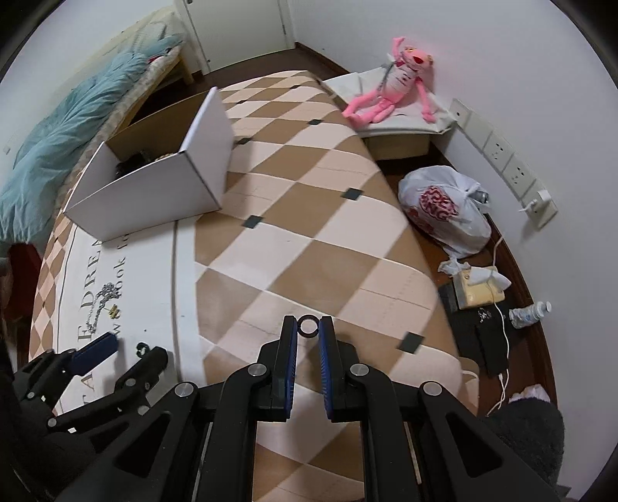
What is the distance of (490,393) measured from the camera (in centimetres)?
43.1

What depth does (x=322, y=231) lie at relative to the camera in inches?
6.94

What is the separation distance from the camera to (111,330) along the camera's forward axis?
162 millimetres

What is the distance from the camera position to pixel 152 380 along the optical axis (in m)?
0.116

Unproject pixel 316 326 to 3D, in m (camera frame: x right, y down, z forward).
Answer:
(0.005, 0.037, 0.134)

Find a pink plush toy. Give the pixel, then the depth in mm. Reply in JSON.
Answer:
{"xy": [390, 85], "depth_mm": 588}

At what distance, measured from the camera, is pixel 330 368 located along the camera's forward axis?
0.257 feet

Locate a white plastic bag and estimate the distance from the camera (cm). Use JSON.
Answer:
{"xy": [443, 210], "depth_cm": 48.7}

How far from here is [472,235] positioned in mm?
509

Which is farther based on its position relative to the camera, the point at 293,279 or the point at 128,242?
the point at 128,242

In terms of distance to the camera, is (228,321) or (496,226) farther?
(496,226)

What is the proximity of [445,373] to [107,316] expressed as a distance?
290 mm

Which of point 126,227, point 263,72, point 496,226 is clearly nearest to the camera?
point 126,227

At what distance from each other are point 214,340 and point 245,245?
0.075m

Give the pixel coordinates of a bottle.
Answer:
[529, 311]

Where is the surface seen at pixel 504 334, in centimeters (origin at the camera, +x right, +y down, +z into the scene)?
(54.1, 19.7, 46.3)

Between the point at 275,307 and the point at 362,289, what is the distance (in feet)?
0.193

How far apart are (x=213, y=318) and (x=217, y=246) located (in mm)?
59

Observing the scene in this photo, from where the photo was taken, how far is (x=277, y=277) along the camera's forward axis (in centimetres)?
16.5

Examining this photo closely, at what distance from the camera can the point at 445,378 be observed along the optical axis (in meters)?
0.121

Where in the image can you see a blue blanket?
(65, 139)
